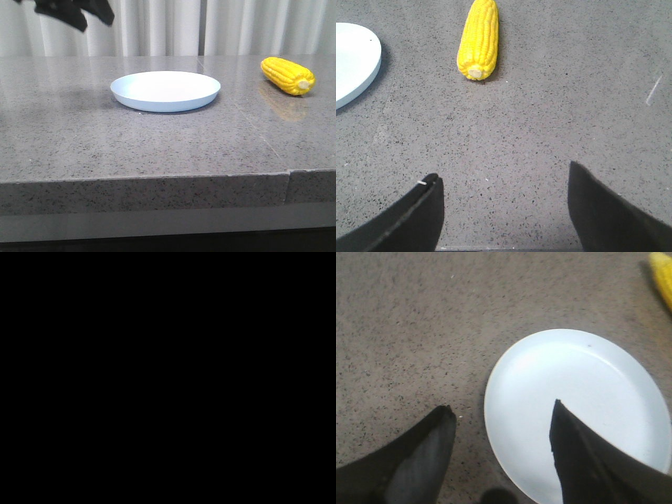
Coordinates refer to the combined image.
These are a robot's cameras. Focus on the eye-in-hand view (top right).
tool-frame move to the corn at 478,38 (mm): left 36, up 52, forward 254
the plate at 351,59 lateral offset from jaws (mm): left 223
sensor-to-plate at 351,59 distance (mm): 378
